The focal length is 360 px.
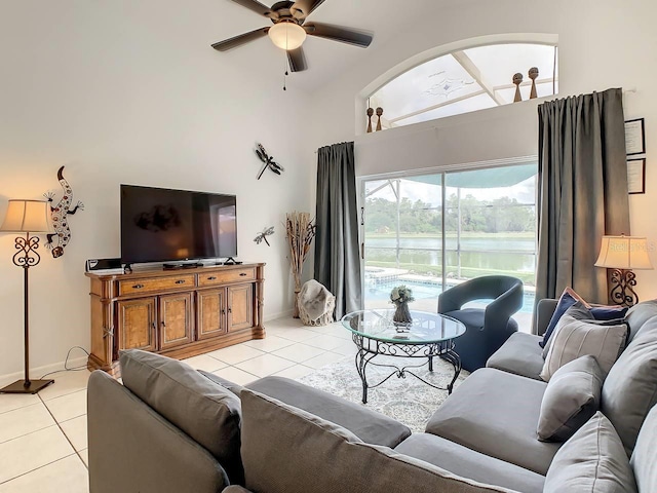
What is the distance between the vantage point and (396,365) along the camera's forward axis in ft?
11.2

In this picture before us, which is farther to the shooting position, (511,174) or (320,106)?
(320,106)

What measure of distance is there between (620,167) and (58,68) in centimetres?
501

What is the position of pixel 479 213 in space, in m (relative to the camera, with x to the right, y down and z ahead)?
(1.76, -0.39, 4.20)

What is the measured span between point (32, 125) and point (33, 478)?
273 cm

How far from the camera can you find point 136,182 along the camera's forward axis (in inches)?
148

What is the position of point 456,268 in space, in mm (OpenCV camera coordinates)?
(1564, 270, 4414)

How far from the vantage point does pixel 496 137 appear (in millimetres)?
3895

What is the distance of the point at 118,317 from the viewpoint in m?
3.21

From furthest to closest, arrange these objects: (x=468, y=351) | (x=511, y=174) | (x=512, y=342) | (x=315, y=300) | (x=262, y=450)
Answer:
(x=315, y=300)
(x=511, y=174)
(x=468, y=351)
(x=512, y=342)
(x=262, y=450)

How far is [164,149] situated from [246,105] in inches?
52.8

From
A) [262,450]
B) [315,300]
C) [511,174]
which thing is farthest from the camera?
[315,300]

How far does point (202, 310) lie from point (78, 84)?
96.0 inches

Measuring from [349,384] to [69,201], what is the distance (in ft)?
9.81

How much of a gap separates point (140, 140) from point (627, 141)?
4.61 meters

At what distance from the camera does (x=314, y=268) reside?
18.0ft

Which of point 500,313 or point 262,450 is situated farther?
point 500,313

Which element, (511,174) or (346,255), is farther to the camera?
(346,255)

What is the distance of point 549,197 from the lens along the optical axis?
344 cm

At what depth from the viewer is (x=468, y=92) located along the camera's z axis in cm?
423

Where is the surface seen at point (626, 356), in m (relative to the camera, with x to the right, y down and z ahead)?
(1.24, 0.46, 1.50)

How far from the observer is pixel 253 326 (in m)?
4.36

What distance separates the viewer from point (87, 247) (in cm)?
344
